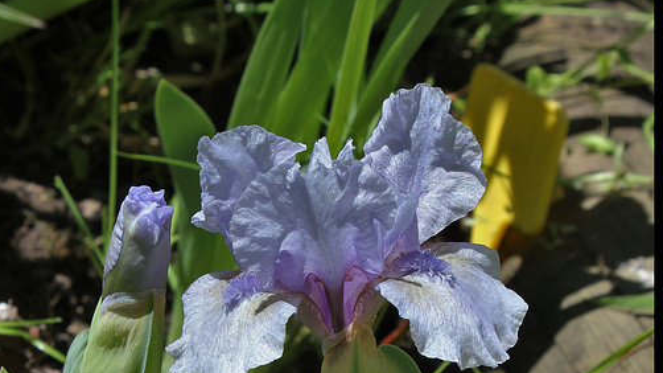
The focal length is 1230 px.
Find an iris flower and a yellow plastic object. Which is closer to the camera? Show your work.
Iris flower: at (345, 244), depth ≈ 27.8 cm
Yellow plastic object: at (513, 152), depth ≈ 45.5 cm
Depths: 27.8 < 45.5
Answer: iris flower
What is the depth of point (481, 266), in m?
0.281
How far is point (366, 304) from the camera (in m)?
0.285
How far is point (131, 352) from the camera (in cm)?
28.3
